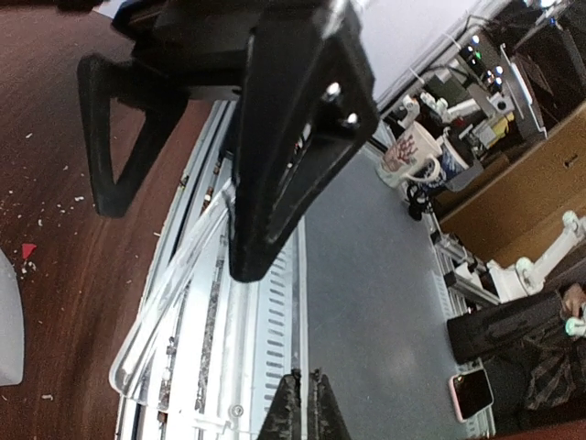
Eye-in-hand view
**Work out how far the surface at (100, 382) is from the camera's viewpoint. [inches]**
Around 6.7 inches.

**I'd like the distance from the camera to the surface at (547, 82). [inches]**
143.9 inches from the camera.

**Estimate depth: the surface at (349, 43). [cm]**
Estimated at 6.7 centimeters.

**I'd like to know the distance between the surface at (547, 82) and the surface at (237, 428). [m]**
The distance is about 6.031 meters.

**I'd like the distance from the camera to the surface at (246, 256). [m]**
Depth: 0.088 meters.

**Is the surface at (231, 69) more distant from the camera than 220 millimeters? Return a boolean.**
false

